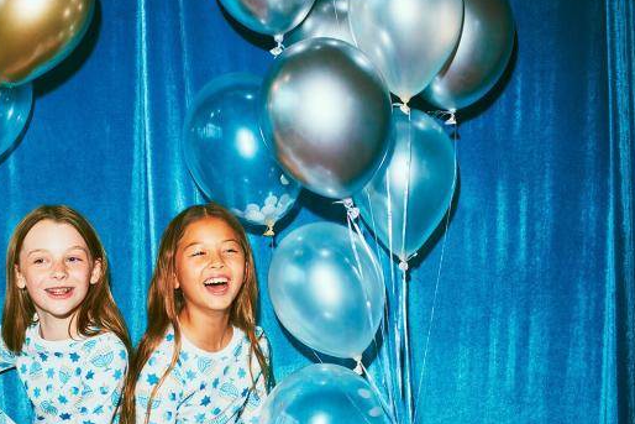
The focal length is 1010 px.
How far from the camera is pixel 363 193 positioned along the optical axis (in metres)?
2.39

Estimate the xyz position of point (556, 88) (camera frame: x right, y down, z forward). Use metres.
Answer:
(0.66, -0.34, 2.82)

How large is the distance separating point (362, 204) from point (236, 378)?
53 cm

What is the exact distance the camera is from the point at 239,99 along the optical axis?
2356mm

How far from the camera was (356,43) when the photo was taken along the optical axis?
92.5 inches

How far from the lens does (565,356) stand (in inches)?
111

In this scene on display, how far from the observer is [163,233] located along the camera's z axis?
253 centimetres

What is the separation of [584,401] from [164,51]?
4.90ft

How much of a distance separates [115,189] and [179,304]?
383 mm

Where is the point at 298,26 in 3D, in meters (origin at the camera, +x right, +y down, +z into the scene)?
(-0.05, -0.45, 2.46)

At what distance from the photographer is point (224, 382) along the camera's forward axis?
2453 mm

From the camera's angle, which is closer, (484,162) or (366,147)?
(366,147)

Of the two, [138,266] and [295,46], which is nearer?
[295,46]

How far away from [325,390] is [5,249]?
1022mm

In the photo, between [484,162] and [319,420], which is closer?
[319,420]

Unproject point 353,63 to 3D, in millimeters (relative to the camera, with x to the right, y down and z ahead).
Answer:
(75, -310, 2114)

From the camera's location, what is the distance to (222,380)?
245cm

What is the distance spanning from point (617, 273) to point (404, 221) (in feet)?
2.59

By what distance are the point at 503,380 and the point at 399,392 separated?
0.30 meters

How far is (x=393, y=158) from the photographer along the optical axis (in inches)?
91.4

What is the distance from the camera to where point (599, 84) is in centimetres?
283
